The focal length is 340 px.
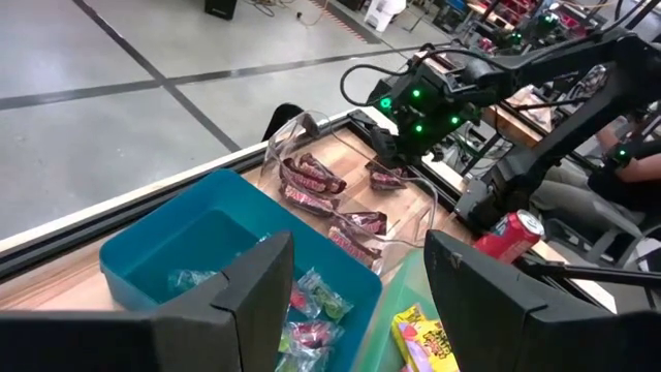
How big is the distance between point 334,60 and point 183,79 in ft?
5.966

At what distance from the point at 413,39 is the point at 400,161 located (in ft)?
17.625

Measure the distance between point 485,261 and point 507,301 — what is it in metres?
0.017

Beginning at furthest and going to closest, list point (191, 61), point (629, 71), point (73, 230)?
point (191, 61) > point (629, 71) > point (73, 230)

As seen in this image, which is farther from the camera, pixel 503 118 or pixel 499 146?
pixel 499 146

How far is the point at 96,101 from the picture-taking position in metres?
1.692

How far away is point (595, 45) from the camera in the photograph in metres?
0.473

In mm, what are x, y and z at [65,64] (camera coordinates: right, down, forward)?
(-1435, -667, 1778)

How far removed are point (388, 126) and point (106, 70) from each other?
183.8 cm

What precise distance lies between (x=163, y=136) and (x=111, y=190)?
0.445 metres

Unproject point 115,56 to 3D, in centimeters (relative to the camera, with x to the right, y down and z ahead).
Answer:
(-132.1, -80.4, 201.1)

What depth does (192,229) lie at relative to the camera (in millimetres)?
420

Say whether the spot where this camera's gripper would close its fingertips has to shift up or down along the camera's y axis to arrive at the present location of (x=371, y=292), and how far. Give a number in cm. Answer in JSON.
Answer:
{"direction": "down", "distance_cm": 11.1}

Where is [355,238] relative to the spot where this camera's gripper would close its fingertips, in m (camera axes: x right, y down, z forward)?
(0.026, 0.058, 0.411)

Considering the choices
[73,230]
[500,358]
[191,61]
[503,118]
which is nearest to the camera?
[500,358]

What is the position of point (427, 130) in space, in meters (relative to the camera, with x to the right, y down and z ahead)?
(0.164, -0.101, 0.580)

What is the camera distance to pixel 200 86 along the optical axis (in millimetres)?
2185

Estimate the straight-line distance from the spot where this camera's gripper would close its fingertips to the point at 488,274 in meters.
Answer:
0.043

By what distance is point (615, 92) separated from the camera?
1.681ft

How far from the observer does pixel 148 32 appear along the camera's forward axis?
2.366 meters

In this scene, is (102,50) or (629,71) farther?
(102,50)

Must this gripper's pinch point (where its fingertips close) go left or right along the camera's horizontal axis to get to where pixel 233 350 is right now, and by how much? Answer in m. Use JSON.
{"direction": "left", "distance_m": 0.027}

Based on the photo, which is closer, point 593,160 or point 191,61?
point 593,160

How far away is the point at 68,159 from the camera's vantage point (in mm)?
1392

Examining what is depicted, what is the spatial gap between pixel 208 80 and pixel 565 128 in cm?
220.1

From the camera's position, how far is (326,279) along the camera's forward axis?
43.8cm

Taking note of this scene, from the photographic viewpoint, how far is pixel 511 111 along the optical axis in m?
1.642
